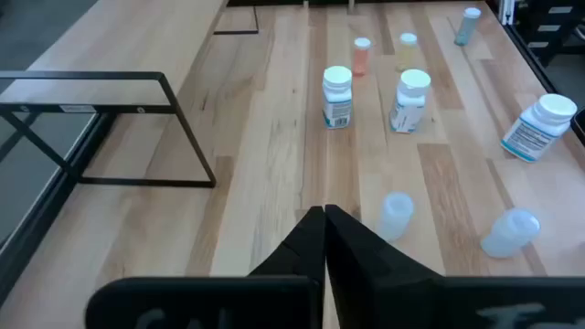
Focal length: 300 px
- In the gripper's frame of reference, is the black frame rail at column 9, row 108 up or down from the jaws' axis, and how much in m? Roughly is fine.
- up 0.01 m
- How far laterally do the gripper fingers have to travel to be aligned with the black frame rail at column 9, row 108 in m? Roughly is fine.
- left 0.31 m
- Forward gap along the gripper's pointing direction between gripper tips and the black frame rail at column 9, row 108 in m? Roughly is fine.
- 0.21 m
